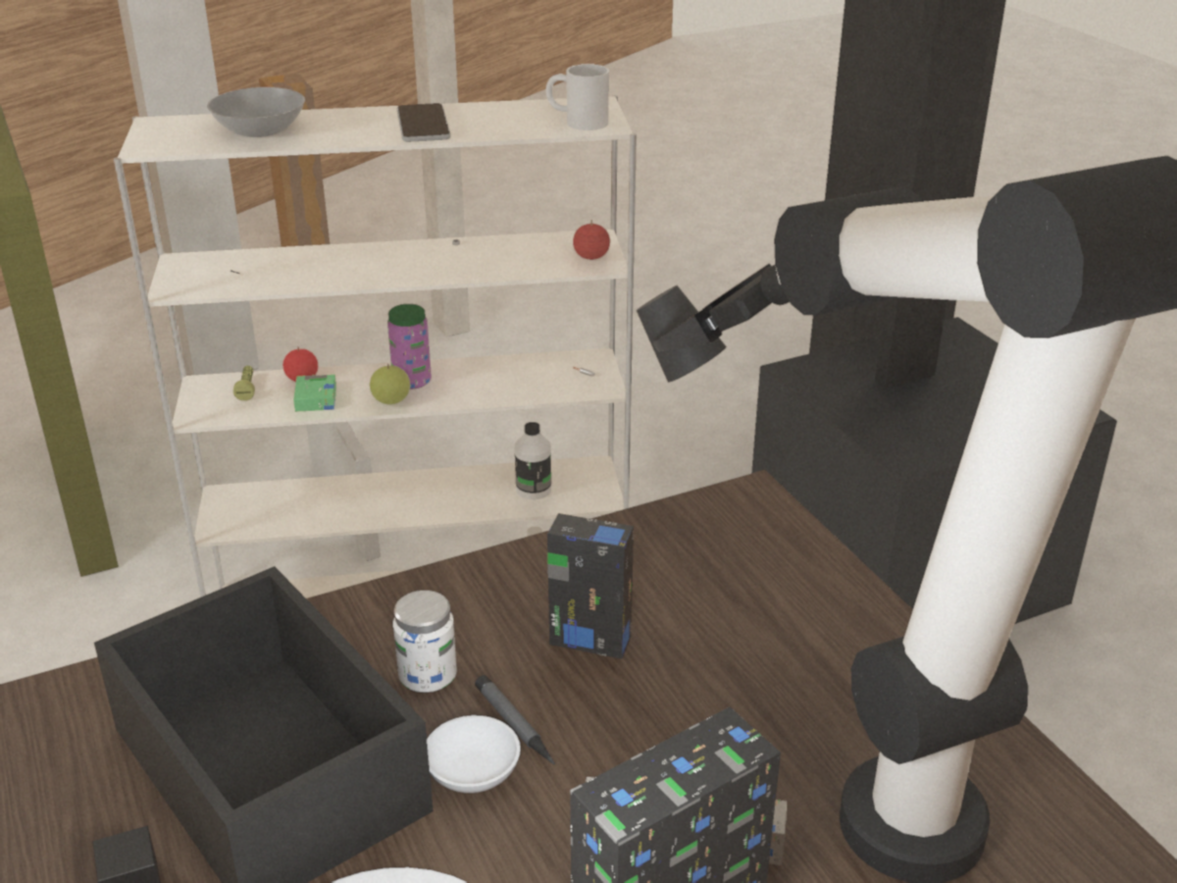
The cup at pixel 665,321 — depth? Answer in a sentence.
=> The camera sees the cup at pixel 665,321 at a depth of 1.52m.
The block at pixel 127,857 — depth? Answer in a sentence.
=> The camera sees the block at pixel 127,857 at a depth of 1.21m.
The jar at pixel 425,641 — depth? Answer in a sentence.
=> The camera sees the jar at pixel 425,641 at a depth of 1.41m.
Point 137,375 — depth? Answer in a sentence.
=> The camera sees point 137,375 at a depth of 3.51m.
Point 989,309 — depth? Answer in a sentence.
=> The camera sees point 989,309 at a depth of 3.83m.
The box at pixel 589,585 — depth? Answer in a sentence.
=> The camera sees the box at pixel 589,585 at a depth of 1.46m.
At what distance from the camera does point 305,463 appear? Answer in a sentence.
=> The distance between the lens and point 305,463 is 3.16m.
